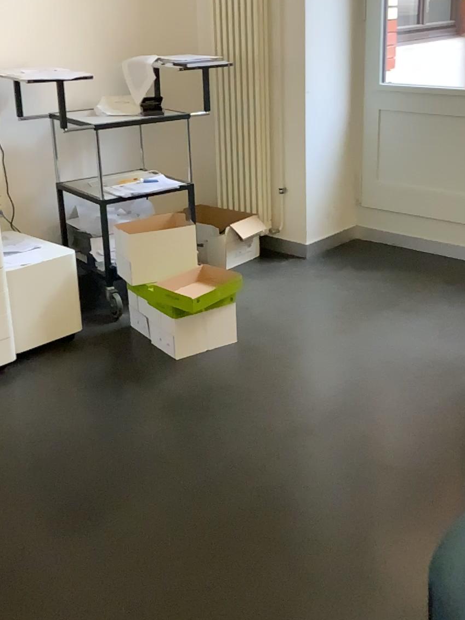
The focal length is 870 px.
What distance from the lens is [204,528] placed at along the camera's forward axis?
2540mm

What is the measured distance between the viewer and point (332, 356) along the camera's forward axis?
3619mm

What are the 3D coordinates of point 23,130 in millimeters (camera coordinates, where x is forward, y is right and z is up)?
(4257, -1028, 885)

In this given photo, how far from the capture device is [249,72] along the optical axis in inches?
182

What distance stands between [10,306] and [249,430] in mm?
1163

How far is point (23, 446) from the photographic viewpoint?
3.00 meters

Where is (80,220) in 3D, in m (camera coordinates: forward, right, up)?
(4.49, -0.78, 0.46)

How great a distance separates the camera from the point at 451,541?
1.05 metres

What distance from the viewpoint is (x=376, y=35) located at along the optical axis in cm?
472

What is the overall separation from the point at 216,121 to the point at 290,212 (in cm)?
64

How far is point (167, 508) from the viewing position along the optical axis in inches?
104

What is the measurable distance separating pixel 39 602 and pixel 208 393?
4.04 ft

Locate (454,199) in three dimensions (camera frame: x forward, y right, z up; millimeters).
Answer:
(4645, 1195, 591)

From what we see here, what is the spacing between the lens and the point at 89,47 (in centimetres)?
441

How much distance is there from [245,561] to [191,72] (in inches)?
100.0

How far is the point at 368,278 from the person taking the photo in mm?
4479
